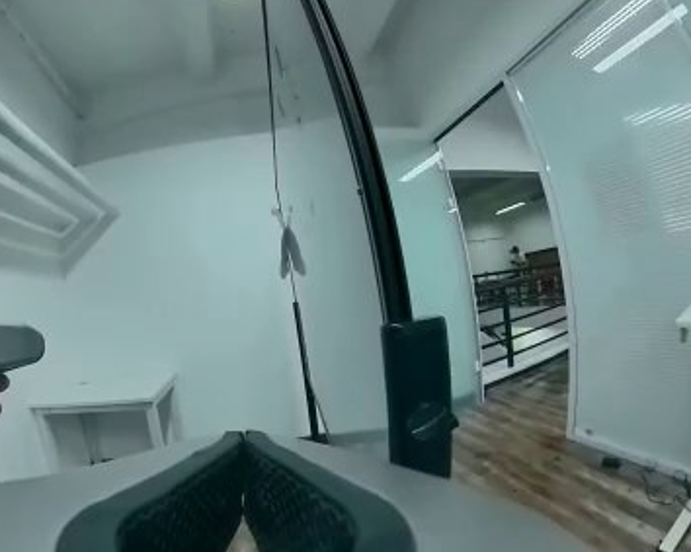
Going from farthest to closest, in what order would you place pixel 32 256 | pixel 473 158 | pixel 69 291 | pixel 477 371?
pixel 473 158, pixel 477 371, pixel 69 291, pixel 32 256

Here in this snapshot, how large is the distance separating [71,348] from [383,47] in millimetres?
4179

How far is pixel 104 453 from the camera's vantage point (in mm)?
1544

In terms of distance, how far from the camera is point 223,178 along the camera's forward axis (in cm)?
209.8

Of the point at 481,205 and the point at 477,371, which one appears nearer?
the point at 477,371

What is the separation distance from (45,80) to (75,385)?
2481mm

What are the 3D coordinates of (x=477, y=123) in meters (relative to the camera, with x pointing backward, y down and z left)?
(-3.139, -1.609, -1.504)

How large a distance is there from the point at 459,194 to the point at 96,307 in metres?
3.577

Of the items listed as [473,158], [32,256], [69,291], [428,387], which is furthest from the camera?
[473,158]

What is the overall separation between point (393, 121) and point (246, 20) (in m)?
1.588

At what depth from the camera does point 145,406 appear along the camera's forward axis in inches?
48.75

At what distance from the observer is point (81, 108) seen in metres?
1.757

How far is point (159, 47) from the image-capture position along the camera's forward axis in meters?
1.817

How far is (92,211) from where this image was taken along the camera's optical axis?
5.332ft

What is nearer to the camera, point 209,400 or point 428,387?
point 428,387

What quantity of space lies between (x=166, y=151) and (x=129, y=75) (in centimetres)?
98.3

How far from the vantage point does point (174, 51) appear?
1931 millimetres

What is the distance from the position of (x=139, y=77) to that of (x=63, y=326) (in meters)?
2.381

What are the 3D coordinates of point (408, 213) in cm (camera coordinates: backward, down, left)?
(-258.1, -52.0, -54.3)

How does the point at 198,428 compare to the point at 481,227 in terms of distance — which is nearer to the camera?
the point at 198,428

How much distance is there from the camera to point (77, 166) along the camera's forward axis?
1683 millimetres

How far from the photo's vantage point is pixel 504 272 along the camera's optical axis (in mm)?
3309

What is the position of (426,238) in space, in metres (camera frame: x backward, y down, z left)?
(-2.612, -0.310, -0.690)
